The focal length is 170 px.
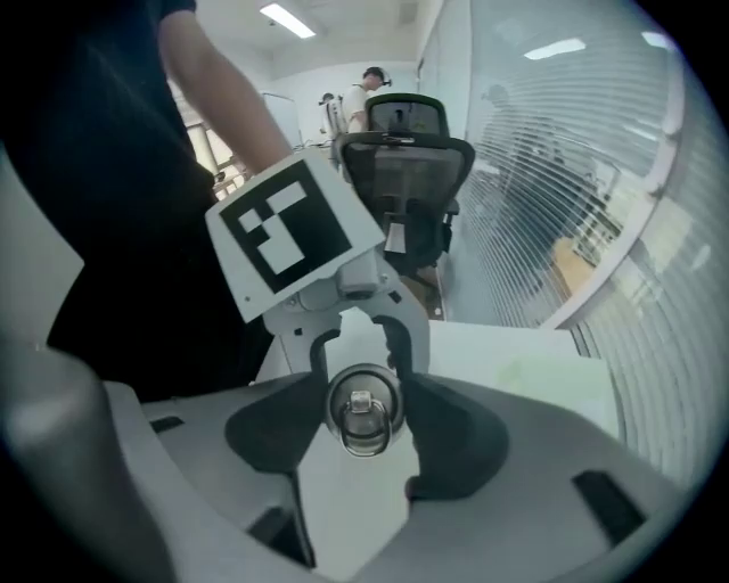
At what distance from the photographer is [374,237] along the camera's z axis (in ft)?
0.290

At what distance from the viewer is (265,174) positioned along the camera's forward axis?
66 millimetres

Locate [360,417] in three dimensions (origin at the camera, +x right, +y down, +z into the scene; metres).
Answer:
(-0.002, 0.076, 0.087)

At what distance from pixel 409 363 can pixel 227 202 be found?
16.8 centimetres

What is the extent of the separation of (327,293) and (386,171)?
0.660 m

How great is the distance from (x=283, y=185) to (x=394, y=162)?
639mm

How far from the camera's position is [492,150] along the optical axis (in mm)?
544

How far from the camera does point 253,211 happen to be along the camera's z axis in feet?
0.226

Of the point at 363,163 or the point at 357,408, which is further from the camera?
the point at 363,163

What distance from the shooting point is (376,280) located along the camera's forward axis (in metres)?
0.093

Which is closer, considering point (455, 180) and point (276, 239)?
point (276, 239)

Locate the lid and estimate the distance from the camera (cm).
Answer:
(362,411), 9.0 cm

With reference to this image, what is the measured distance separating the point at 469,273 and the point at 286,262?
97.1cm

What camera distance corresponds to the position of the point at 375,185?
0.641 metres

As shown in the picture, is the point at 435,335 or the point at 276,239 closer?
the point at 276,239

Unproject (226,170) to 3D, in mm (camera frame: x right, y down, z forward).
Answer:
(-2369, -2040, 2118)

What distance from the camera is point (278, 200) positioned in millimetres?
70

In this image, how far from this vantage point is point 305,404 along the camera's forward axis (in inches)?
2.98
